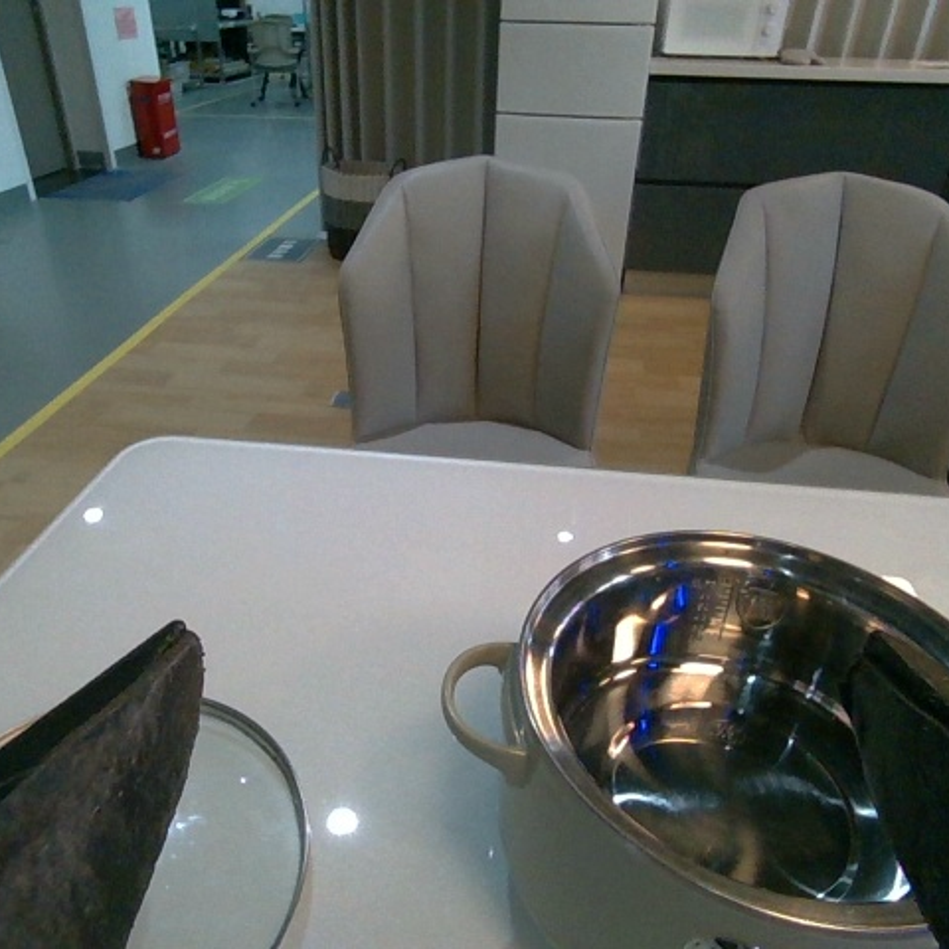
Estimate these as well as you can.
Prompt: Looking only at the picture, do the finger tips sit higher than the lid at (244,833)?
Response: Yes.

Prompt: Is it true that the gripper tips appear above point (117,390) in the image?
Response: No.

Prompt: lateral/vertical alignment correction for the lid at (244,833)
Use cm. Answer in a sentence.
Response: To face the lid at (244,833) head-on, the hand should translate 12.9cm to the left and 33.8cm down.

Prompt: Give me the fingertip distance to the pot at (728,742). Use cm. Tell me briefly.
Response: Straight-line range from the fingertips to the pot at (728,742): 41.7cm.

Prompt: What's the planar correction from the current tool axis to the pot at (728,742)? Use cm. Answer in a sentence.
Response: Aligning the claw with the pot at (728,742) in the tool frame takes 15.8cm to the right and 29.5cm down.

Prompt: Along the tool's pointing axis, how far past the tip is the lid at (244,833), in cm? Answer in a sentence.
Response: For the fingertips to be even with the lid at (244,833), the arm must advance 22.1cm.

